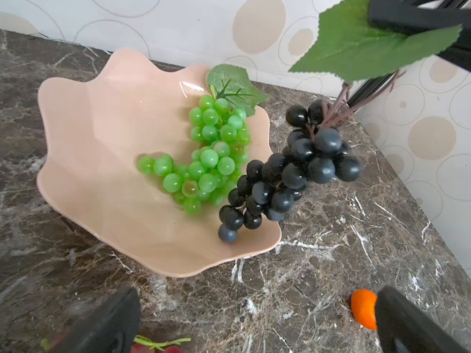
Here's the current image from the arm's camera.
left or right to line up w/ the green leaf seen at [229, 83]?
Left.
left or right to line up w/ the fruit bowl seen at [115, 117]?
Left.
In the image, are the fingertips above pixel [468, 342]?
Yes.
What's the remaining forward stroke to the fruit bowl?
~19.8 centimeters.
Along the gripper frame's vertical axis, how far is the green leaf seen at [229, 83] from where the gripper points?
3.6 centimeters up.
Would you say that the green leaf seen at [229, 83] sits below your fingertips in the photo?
No.
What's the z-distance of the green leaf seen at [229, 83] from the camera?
~29.8 centimeters.
